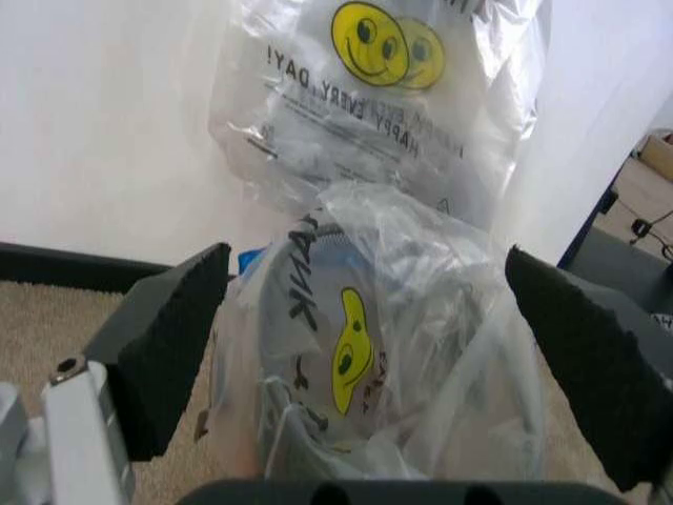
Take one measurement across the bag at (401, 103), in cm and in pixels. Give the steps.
True size ≈ 35.7 cm
Endpoints: (215, 87), (534, 116)
Apparent size = √((534 − 215)² + (116 − 87)²) = 320 px
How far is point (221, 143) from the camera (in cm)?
41.1
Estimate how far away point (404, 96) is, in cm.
43.4
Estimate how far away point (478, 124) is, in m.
0.385
